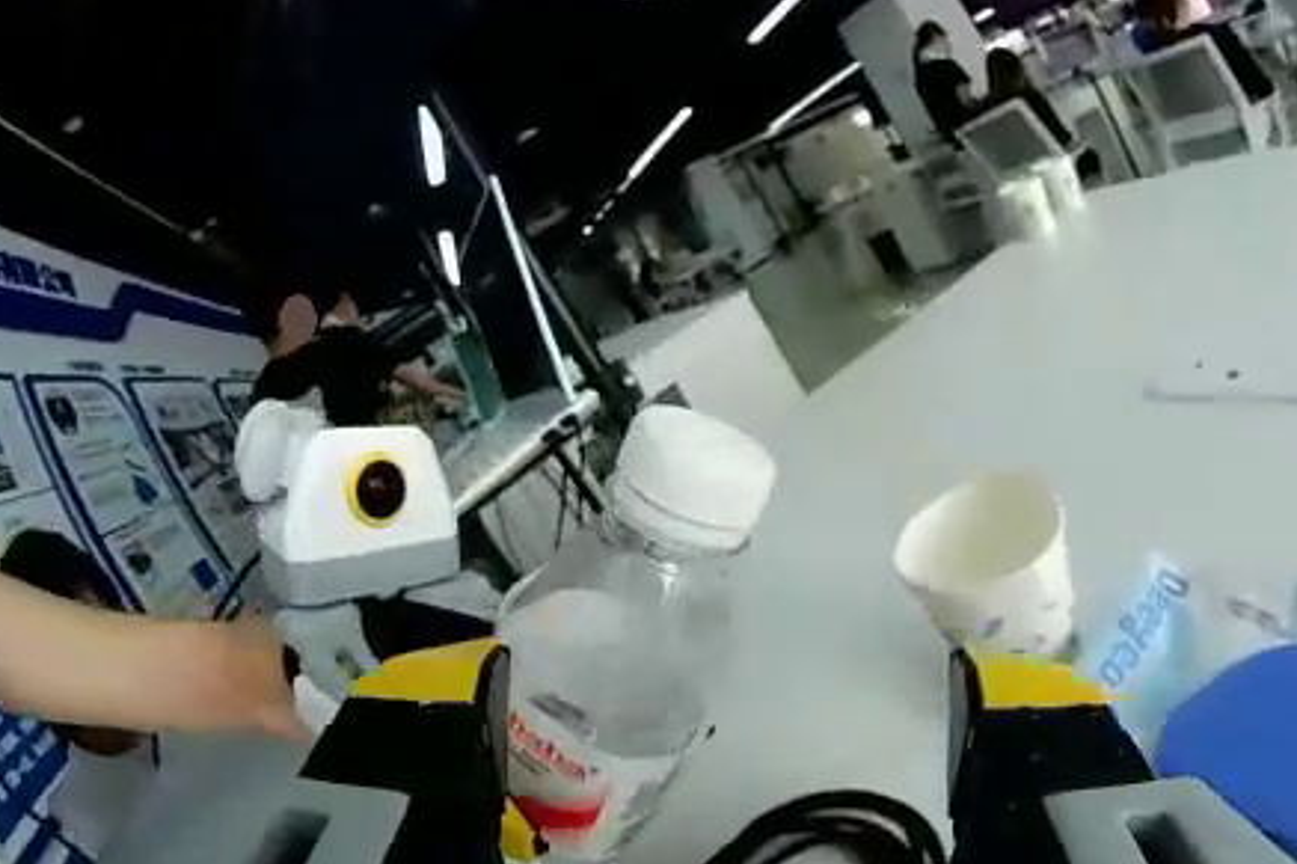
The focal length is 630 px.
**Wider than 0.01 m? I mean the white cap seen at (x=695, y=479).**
yep

